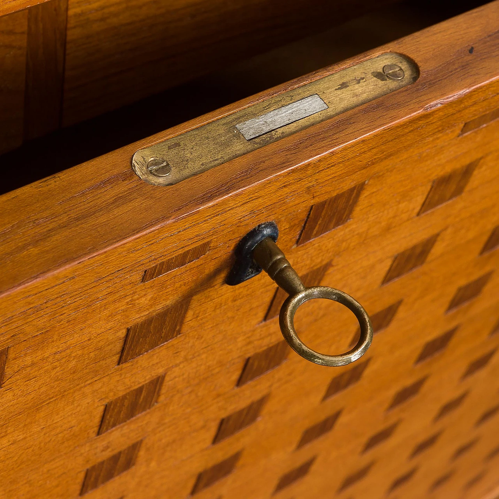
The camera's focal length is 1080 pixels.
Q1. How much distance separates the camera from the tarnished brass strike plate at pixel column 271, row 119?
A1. 25.3 cm

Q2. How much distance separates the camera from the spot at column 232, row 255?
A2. 25.6 cm

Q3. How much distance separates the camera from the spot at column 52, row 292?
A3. 22.2 cm

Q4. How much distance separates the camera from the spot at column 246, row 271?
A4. 26.2 cm

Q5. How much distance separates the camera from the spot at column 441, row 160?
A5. 29.1 cm

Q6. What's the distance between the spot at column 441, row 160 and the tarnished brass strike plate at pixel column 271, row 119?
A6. 6.0 cm

